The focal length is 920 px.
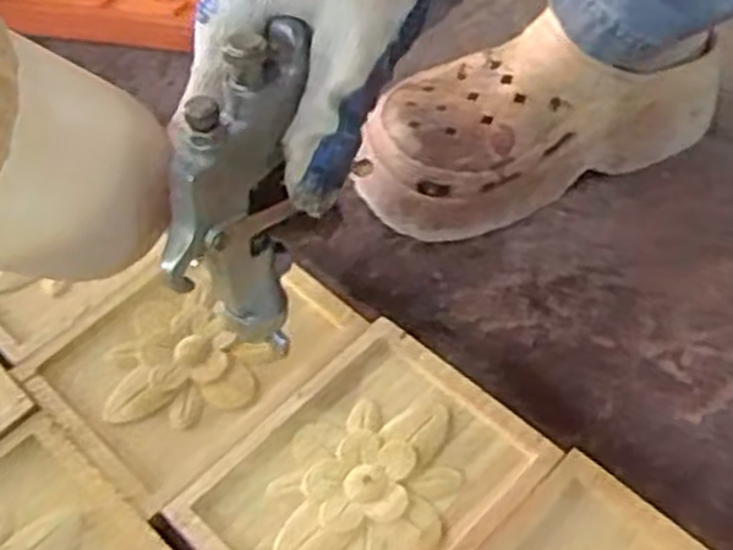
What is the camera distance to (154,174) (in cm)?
33.3

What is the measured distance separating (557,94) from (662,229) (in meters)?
0.12

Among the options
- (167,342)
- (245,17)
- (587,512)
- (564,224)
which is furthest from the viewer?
(564,224)

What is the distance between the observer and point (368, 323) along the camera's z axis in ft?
1.82

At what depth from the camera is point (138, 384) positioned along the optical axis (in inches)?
21.22

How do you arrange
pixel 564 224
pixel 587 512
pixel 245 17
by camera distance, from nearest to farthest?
pixel 245 17 → pixel 587 512 → pixel 564 224

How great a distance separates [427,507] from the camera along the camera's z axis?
19.10 inches

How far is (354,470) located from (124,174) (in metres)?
0.24

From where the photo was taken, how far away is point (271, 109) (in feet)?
1.05

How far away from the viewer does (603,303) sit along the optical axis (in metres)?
0.59

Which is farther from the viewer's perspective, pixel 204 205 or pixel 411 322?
pixel 411 322

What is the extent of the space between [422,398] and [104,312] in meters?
0.20

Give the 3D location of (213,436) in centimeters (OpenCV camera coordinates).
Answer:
(-8.7, 9.2, 51.9)

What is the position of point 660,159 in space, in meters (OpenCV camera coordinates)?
(0.204, -0.080, 0.655)

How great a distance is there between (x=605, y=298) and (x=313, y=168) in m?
0.32

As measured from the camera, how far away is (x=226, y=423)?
522 mm

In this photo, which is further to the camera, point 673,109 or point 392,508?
point 673,109

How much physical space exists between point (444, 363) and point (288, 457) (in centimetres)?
10.5

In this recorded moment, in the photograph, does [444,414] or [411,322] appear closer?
[444,414]

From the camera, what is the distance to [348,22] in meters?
0.30

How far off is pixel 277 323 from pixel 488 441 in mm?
180

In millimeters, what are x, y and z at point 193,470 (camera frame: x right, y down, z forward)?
(-95, 108, 504)

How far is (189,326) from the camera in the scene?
1.838 ft
